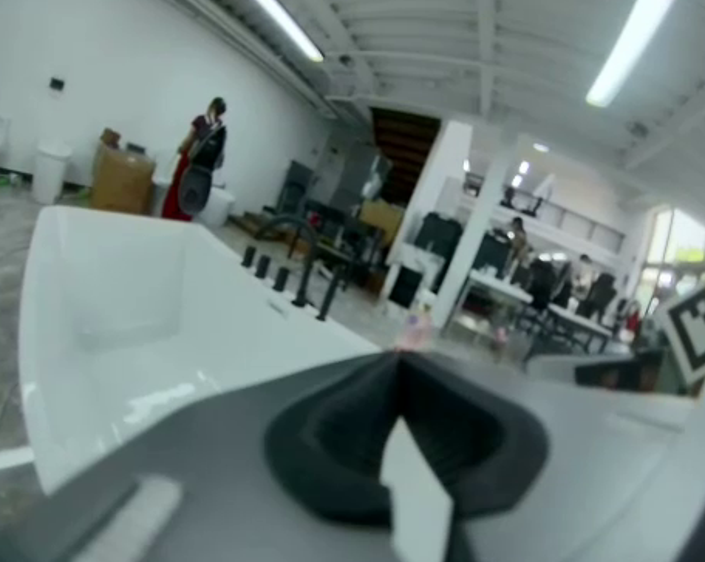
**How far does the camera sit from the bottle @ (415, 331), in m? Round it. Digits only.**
0.6

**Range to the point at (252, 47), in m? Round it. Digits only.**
2.1

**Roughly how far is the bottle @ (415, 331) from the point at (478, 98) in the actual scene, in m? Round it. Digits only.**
3.1

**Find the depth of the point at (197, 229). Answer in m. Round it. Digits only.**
1.1

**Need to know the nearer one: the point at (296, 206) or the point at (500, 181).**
point at (500, 181)

